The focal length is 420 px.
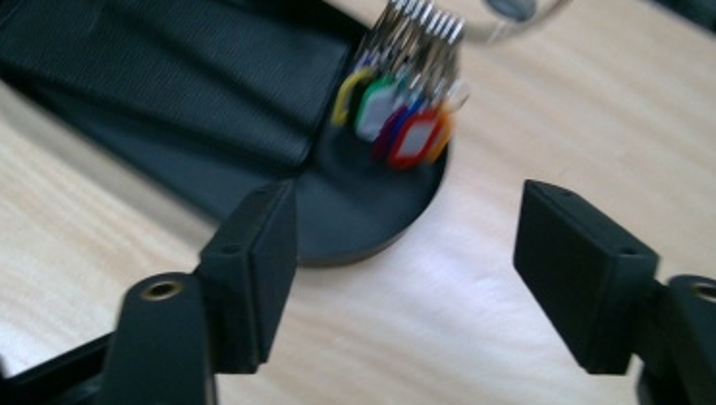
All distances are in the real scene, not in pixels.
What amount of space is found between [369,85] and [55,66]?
17.3cm

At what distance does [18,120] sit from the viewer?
0.240 metres

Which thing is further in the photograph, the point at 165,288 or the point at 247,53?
the point at 247,53

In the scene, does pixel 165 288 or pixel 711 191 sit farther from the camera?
pixel 711 191

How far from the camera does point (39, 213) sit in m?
0.223

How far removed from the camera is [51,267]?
0.214 meters

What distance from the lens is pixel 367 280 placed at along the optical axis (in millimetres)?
233

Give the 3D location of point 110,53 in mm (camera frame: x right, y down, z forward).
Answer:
(-142, -86, 244)

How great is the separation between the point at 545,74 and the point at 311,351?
0.844 ft

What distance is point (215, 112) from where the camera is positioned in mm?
245

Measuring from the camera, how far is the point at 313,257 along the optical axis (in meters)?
0.215

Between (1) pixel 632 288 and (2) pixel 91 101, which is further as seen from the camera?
(2) pixel 91 101

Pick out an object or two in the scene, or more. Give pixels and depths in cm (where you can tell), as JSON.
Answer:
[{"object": "black tray", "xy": [159, 72], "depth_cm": 24.6}, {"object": "metal ring", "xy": [535, 24]}]

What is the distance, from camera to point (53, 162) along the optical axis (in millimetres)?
234

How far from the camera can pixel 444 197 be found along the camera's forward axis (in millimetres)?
259

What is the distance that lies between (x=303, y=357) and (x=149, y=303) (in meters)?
0.160

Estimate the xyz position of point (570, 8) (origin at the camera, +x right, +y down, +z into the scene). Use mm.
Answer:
(178, -163, 341)

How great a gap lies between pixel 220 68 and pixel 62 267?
5.40 inches
